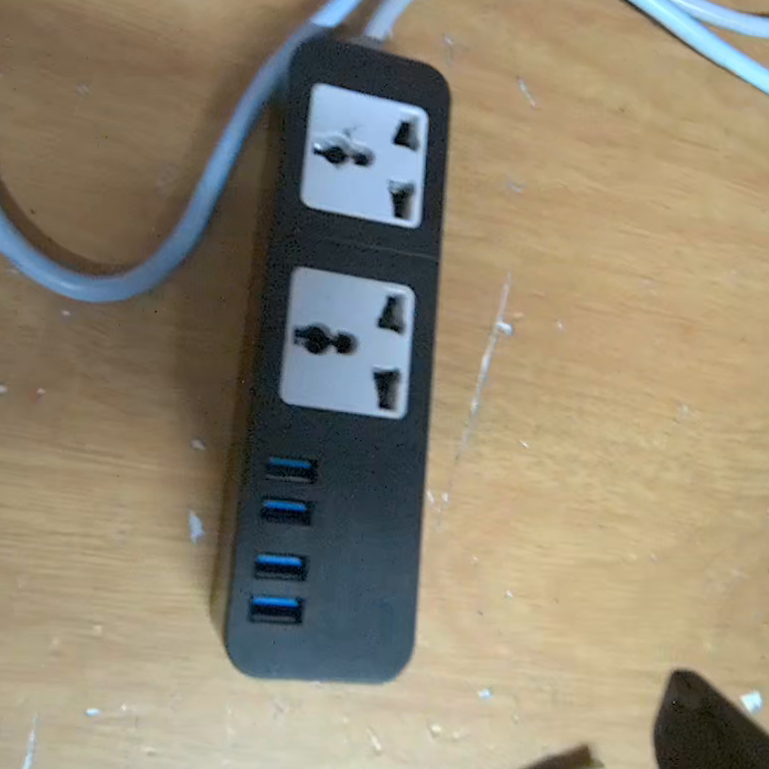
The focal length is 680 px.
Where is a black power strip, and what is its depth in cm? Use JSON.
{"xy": [329, 493], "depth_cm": 17.0}
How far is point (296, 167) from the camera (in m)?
0.18
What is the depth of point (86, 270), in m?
0.20
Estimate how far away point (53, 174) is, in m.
0.20
